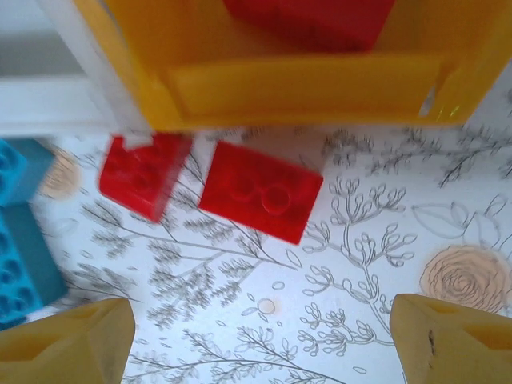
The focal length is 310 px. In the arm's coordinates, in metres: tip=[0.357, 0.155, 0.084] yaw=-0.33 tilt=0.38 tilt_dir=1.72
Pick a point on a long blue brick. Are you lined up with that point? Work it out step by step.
Long blue brick: pixel (33, 283)
Going straight down, the gripper lands at: (284, 248)
Offset right in the picture ~ -0.133 m
Offset up in the picture ~ -0.018 m
Picture right, in the arm's axes = (cos(yaw), sin(yaw)) = (cos(-0.33), sin(-0.33)) = (0.946, -0.324)
Picture up, in the arm's axes = (-sin(yaw), cos(yaw)) = (0.324, 0.946)
Move = offset right * picture right + offset up * picture up = -0.133 * (0.946, -0.324) + (-0.018) * (0.324, 0.946) = (-0.132, 0.026) m
Goal = tip + move = (0.357, 0.155) + (-0.132, 0.026) = (0.225, 0.181) m
Distance to move = sqrt((-0.132)**2 + 0.026**2) = 0.135 m
Lined up (within 0.02 m)? 0.135 >= 0.02, so no
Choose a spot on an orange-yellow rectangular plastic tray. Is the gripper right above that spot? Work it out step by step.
Orange-yellow rectangular plastic tray: pixel (196, 67)
Going straight down, the gripper lands at: (284, 248)
Offset right in the picture ~ -0.024 m
Offset up in the picture ~ 0.076 m
Picture right, in the arm's axes = (cos(yaw), sin(yaw)) = (cos(-0.33), sin(-0.33)) = (0.946, -0.324)
Picture up, in the arm's axes = (-sin(yaw), cos(yaw)) = (0.324, 0.946)
Move = offset right * picture right + offset up * picture up = -0.024 * (0.946, -0.324) + 0.076 * (0.324, 0.946) = (0.002, 0.080) m
Goal = tip + move = (0.357, 0.155) + (0.002, 0.080) = (0.359, 0.235) m
Distance to move = sqrt(0.002**2 + 0.080**2) = 0.080 m
Lined up (within 0.02 m)? 0.080 >= 0.02, so no
